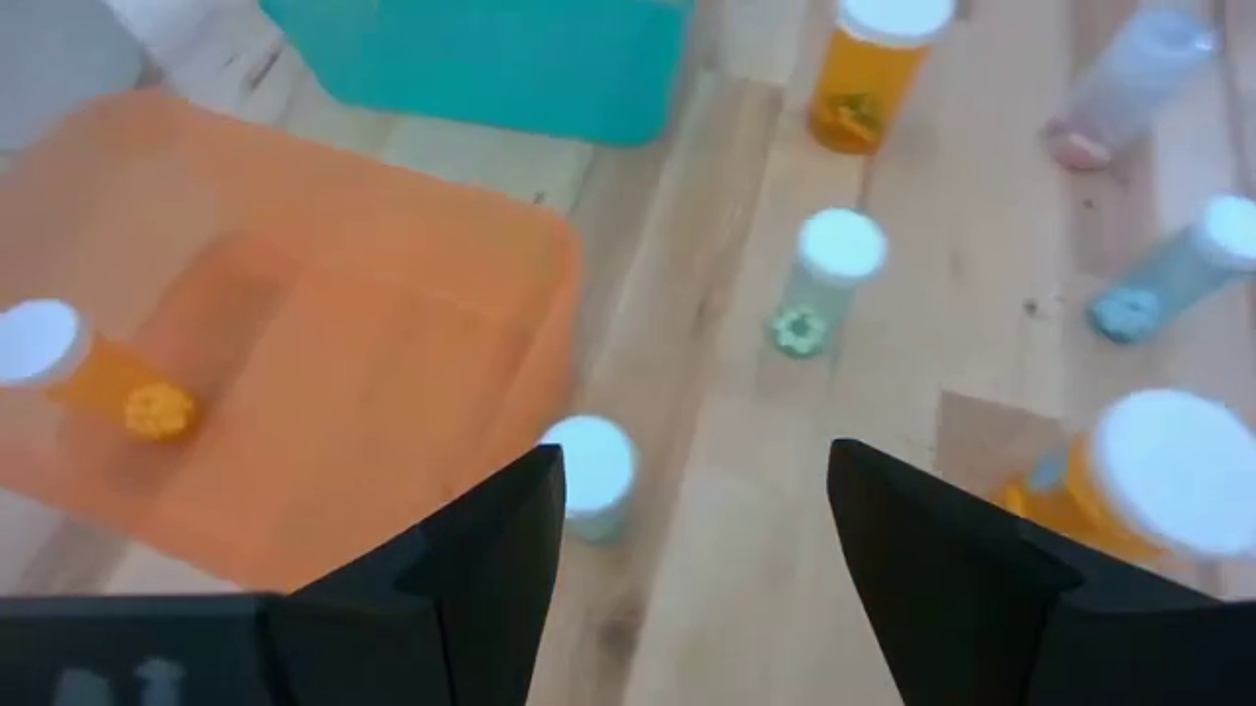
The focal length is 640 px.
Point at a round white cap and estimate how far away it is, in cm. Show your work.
Location: (599, 453)
Opposite edges: (576, 416), (610, 506)
Size in pixels = sqrt((610 - 576)^2 + (506 - 416)^2) = 96 px
Actual size: about 2.6 cm
Depth = focal length * actual size / size in pixels = 640 * 2.6 / 96 = 17.3 cm
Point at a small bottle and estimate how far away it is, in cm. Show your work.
Location: (1205, 257)
Opposite edges: (1158, 247), (1202, 299)
Size in pixels = sqrt((1202 - 1158)^2 + (299 - 247)^2) = 68 px
Actual size: about 2.4 cm
Depth = focal length * actual size / size in pixels = 640 * 2.4 / 68 = 22.6 cm
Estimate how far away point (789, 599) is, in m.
0.213
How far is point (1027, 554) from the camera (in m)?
0.064
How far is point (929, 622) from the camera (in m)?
0.075
